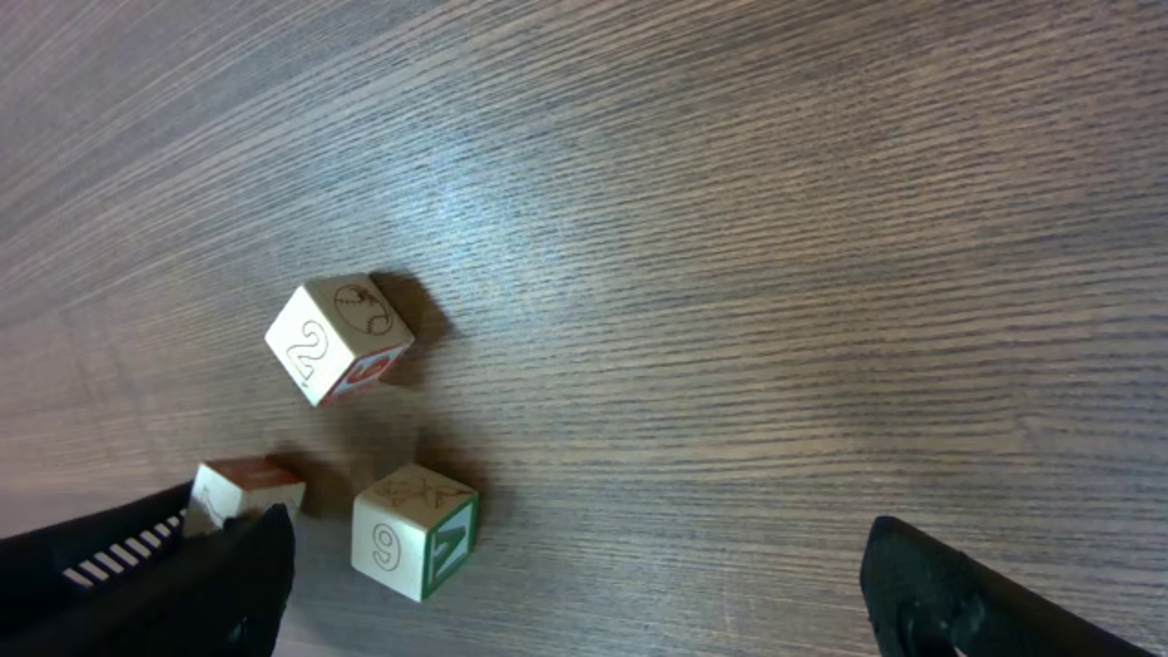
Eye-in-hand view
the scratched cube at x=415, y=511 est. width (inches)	1.7
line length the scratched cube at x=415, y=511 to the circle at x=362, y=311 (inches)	2.7
